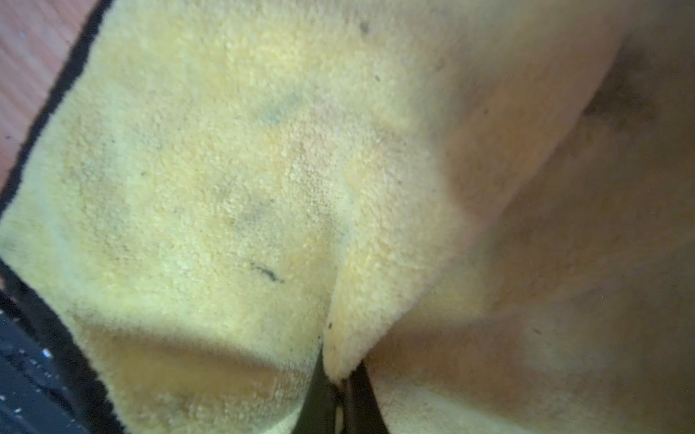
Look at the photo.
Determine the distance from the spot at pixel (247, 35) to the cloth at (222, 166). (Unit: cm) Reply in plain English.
I get 3.5 centimeters.
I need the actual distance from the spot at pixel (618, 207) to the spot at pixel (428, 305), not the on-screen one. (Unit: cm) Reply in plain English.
That's roughly 6.7 centimeters.
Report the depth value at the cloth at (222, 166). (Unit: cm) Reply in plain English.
About 7.6 centimeters.
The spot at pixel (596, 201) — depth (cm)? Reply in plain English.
8.3 centimeters.
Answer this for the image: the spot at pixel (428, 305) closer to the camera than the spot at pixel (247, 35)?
No.
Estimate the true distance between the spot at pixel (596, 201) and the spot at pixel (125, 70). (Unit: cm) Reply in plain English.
Close to 15.2 centimeters.
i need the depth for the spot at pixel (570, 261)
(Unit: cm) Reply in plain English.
It's about 8.6 centimeters away.
